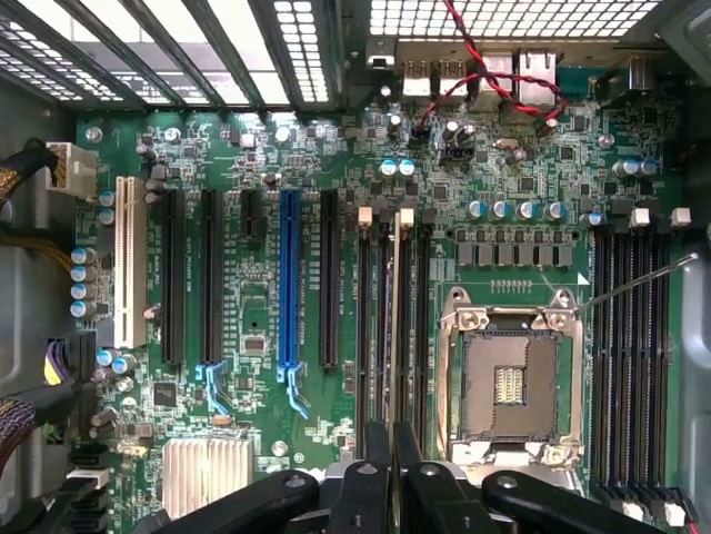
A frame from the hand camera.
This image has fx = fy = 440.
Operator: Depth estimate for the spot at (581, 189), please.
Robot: Close to 230 mm.
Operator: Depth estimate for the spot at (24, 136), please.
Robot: Close to 206 mm.
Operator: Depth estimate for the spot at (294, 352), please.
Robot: Close to 226 mm.
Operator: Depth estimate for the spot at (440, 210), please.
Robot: Close to 231 mm.
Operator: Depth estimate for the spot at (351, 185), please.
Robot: Close to 232 mm.
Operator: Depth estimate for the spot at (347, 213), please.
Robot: Close to 232 mm.
